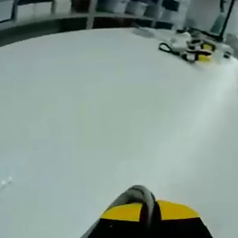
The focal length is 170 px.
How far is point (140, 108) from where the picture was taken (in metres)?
0.329

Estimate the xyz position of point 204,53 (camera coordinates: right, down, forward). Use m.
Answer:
(0.372, -0.302, 0.654)

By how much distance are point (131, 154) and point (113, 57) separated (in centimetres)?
37.9

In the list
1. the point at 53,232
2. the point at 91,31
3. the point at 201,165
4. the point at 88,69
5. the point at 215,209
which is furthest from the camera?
the point at 91,31

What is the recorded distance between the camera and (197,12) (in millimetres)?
3971

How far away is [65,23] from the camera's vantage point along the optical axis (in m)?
2.212

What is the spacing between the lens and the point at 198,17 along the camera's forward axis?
4016mm

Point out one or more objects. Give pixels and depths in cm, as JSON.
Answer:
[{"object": "white table", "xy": [113, 111], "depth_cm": 30.9}]

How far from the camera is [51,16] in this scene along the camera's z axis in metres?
1.600

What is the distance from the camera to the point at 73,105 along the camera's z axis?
307mm

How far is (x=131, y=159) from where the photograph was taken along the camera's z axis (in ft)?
0.763

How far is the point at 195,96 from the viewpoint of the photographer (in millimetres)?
412

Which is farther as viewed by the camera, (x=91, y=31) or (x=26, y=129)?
(x=91, y=31)

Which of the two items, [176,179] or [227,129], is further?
[227,129]

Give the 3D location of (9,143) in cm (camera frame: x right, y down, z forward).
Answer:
(-16.9, 3.4, 21.9)

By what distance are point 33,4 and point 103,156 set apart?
6.884 feet

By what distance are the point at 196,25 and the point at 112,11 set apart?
10.665ft

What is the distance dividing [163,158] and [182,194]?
0.210 ft
